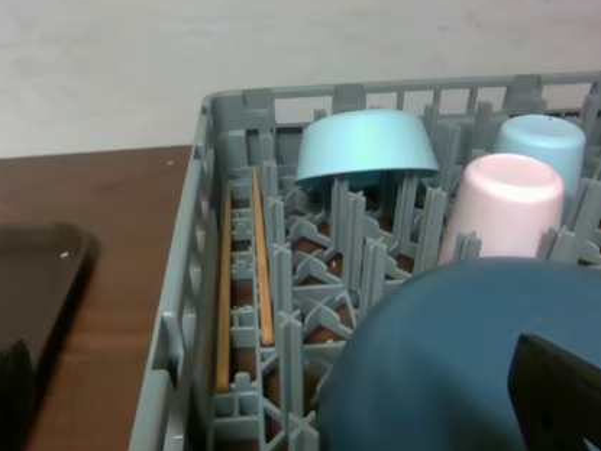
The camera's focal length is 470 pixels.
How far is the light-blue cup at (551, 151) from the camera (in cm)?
33.6
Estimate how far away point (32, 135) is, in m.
0.59
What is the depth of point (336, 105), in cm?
48.5
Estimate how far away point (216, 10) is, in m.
0.53
